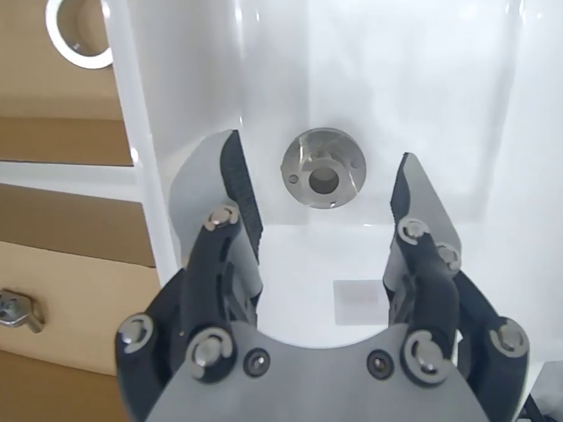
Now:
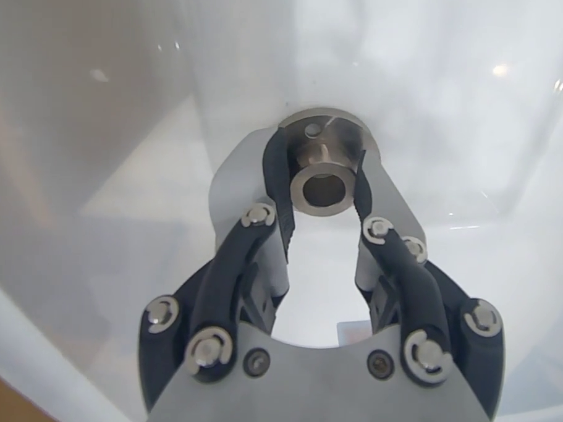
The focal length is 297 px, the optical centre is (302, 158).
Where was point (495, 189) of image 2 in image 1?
[461, 195]
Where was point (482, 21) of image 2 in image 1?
[428, 69]
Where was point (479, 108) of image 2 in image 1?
[437, 128]
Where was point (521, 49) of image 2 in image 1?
[459, 86]
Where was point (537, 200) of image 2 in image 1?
[500, 206]
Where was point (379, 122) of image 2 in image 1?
[365, 135]
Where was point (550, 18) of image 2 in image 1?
[477, 66]
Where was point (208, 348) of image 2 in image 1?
on the gripper
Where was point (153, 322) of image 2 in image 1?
on the gripper
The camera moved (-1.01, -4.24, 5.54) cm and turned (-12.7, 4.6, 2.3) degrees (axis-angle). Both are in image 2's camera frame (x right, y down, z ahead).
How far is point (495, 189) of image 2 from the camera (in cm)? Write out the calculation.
In image 1: (461, 195)
Lens distortion: small
Without the rotation = (461, 195) rotated by (12.7, -4.6, -2.3) degrees = (431, 123)
Shift in y = 123 − 189 = -66 px
Pixels from centre = 123 − 158 = -35 px
Depth = (focal length × move down − pixels from centre × move ahead) / shift = (297 × (-4.24) − (-35) × 5.54) / (-66) = (-1259.28 − (-193.9)) / (-66) = -1065.38 / (-66) = 16.1 cm
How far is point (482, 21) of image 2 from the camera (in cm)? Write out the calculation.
In image 1: (428, 69)
Lens distortion: small
Without the rotation = (428, 69) rotated by (12.7, -4.6, -2.3) degrees = (406, -10)
Shift in x = 406 − 482 = -76 px
Pixels from centre = 406 − 302 = 104 px
Depth = (focal length × move right − pixels from centre × move ahead) / shift = (297 × (-1.01) − 104 × 5.54) / (-76) = (-299.97 − 576.16) / (-76) = -876.13 / (-76) = 11.5 cm
